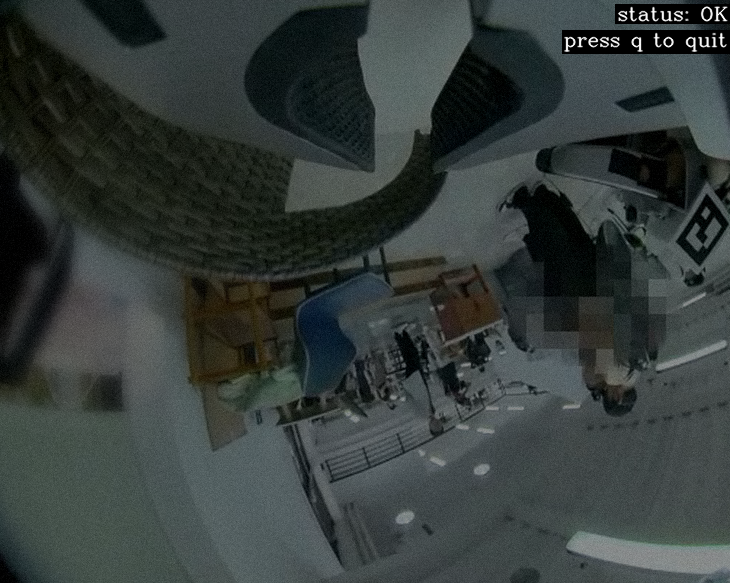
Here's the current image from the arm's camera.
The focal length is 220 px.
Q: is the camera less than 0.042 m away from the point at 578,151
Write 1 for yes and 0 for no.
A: 0
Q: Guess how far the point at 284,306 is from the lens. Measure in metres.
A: 1.8
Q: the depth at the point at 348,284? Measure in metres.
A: 0.9
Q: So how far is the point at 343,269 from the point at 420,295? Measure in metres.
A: 1.0
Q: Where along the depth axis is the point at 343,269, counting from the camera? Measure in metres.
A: 1.6
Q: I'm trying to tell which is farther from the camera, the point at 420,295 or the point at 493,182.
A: point at 420,295
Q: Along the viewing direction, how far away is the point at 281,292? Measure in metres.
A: 1.5
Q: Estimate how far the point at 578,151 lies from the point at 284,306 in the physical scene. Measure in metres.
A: 1.8
